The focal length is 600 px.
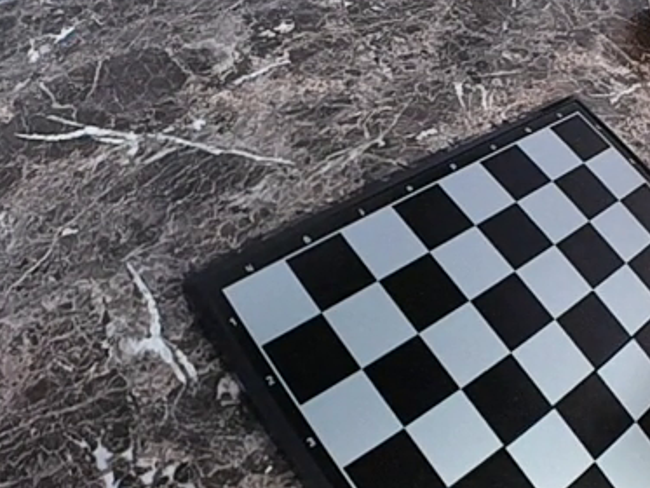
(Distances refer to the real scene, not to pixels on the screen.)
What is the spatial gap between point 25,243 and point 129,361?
9.2cm

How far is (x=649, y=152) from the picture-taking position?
0.374 meters

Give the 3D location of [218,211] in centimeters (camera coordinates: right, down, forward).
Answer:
(-5.6, -1.7, 31.3)

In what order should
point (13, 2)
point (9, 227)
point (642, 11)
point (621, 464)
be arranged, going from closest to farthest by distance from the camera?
point (621, 464)
point (9, 227)
point (13, 2)
point (642, 11)

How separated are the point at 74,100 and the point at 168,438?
222 mm

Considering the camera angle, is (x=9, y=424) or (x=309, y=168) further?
(x=309, y=168)

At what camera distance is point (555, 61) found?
41.5cm

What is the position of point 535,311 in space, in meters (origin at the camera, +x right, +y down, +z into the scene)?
(0.103, 0.032, 0.278)

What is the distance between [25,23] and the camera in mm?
388

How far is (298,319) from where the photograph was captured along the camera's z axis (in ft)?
0.871

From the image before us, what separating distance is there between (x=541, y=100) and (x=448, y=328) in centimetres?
20.4

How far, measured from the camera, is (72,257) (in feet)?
0.951

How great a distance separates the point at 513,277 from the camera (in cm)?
28.7

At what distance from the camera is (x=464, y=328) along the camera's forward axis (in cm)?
27.0

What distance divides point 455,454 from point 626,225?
0.172m

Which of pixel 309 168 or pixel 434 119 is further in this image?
pixel 434 119

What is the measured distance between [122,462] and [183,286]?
0.279ft

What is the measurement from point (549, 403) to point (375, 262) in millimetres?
106

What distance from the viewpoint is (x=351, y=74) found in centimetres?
38.1

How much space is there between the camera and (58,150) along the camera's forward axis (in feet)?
1.069

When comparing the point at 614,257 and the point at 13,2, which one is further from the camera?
the point at 13,2

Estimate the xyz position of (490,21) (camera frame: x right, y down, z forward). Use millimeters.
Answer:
(128, -173, 432)

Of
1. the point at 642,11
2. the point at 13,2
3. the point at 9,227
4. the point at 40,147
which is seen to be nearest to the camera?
the point at 9,227
